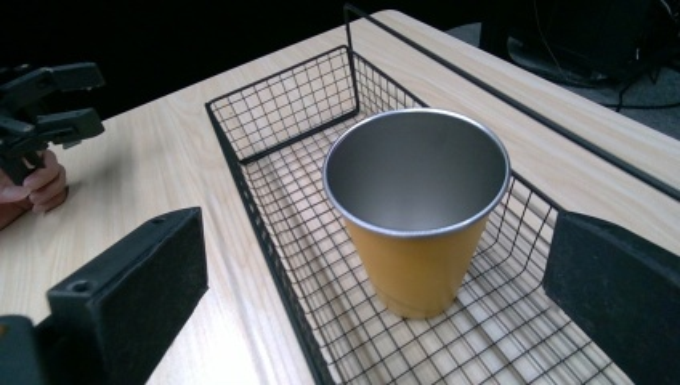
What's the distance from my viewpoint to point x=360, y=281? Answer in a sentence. Point x=360, y=281 sits about 254 millimetres away.
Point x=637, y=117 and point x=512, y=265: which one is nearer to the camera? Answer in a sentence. I'd say point x=512, y=265.
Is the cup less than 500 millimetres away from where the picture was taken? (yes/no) yes
